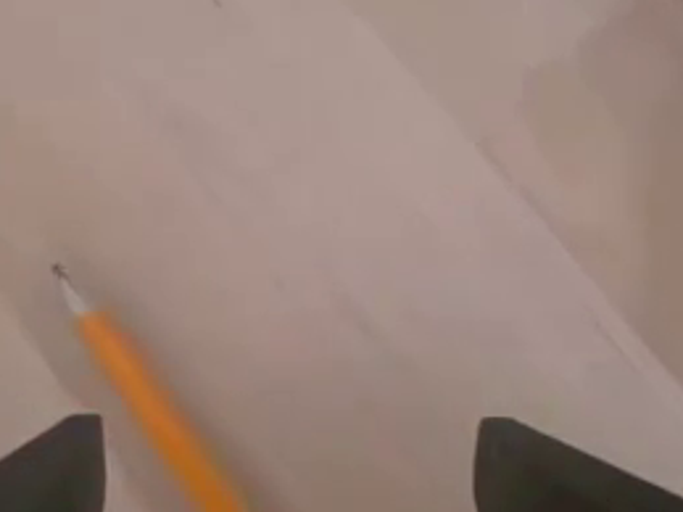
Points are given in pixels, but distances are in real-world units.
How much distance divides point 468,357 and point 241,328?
0.140ft

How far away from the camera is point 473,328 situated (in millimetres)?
162

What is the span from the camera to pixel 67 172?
0.171 m

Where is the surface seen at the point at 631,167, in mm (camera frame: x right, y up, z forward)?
(52, 16, 166)

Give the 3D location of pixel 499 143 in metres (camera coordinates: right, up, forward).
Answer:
(0.029, 0.021, 0.168)

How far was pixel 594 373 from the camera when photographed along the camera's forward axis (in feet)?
0.523

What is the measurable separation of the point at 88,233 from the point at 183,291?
0.076 feet

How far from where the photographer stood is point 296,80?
0.172 m

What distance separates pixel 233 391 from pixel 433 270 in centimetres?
4.4

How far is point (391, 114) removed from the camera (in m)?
0.170

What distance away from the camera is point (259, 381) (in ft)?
0.529

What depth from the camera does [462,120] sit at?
169 millimetres

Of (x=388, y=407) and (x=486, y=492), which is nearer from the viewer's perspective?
(x=486, y=492)

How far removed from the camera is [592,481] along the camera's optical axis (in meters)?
0.086

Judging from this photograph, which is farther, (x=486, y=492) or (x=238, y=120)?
(x=238, y=120)

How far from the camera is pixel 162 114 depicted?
172 mm

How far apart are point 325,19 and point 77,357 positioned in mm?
83

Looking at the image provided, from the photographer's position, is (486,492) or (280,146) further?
(280,146)

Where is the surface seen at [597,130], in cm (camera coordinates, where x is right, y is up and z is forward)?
(4.6, 2.3, 16.8)

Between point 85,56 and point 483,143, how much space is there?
0.082m

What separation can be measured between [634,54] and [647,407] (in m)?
0.065
